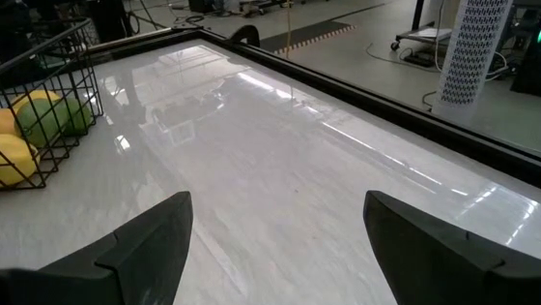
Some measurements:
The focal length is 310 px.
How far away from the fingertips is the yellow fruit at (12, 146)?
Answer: Approximately 12.8 inches.
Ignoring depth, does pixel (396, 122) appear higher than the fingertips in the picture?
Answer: Yes.
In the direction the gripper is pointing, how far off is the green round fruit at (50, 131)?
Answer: 9.9 inches or so.
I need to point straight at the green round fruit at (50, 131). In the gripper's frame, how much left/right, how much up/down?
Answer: Move the gripper 9.6 inches left and 1.8 inches down.
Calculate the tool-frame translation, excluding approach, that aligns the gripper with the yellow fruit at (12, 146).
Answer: To center the yellow fruit at (12, 146) on the tool axis, the gripper moves 9.9 inches left and 1.9 inches down.
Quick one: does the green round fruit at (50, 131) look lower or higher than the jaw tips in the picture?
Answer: In the picture, the green round fruit at (50, 131) appears higher than the jaw tips.
